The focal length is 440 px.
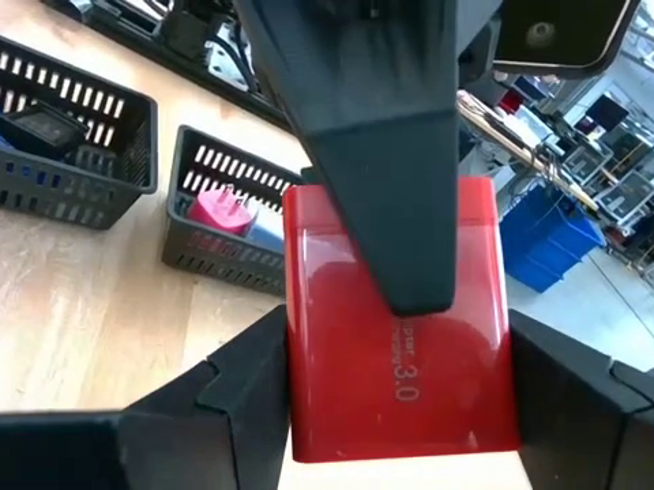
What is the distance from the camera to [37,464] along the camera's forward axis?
37 millimetres

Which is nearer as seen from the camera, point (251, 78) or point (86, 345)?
point (86, 345)

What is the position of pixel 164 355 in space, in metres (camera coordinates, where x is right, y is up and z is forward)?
(-0.091, -0.062, 0.251)

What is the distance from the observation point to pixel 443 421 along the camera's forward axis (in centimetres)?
8.2

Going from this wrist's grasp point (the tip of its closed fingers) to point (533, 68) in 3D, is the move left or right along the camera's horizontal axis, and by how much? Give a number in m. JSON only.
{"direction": "right", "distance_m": 0.057}

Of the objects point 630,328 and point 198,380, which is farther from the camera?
point 630,328

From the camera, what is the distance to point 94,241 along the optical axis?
27.8 cm

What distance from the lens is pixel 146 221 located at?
0.316 m

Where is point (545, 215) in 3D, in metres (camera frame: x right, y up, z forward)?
(1.458, 0.195, 2.841)

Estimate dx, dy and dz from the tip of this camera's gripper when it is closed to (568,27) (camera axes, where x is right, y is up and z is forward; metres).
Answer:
(0.062, 0.090, 0.029)

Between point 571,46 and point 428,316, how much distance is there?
11.6 cm

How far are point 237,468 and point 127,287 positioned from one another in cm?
23.0

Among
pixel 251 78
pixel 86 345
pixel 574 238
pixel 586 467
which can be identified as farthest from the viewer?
pixel 574 238

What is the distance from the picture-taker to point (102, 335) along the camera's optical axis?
0.785 ft

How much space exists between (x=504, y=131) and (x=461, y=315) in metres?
2.564

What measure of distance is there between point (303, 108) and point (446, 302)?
0.042 m

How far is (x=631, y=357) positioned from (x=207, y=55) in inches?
154.60

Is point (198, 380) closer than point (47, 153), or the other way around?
point (198, 380)

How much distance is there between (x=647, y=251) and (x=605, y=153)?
1.314m

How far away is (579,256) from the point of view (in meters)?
2.928

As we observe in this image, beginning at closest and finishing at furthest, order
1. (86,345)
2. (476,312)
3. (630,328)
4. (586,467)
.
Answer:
1. (586,467)
2. (476,312)
3. (86,345)
4. (630,328)

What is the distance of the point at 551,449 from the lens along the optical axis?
0.074 m

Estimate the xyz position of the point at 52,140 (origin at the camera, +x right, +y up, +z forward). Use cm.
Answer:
(-16.6, 6.3, 27.4)

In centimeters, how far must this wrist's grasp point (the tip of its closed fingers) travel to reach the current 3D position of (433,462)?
24.8

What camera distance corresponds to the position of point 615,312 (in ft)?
12.718

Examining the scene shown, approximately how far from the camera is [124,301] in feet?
0.856

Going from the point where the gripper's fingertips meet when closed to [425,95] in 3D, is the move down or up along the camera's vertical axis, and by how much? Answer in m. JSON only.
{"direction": "up", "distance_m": 0.044}
